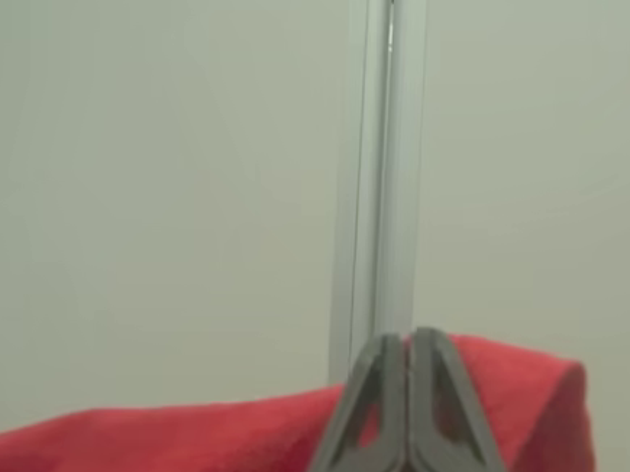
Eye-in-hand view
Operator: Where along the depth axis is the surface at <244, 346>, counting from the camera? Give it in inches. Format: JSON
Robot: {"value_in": 24.8}
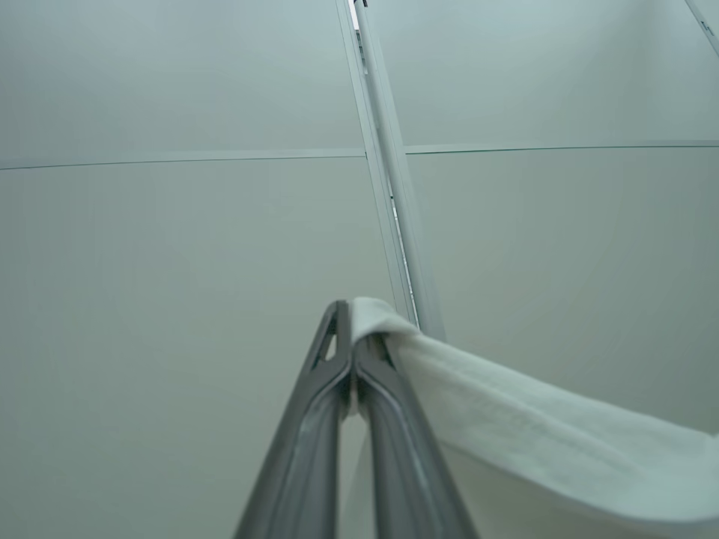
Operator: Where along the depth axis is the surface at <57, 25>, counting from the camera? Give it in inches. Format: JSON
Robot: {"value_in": 24.4}
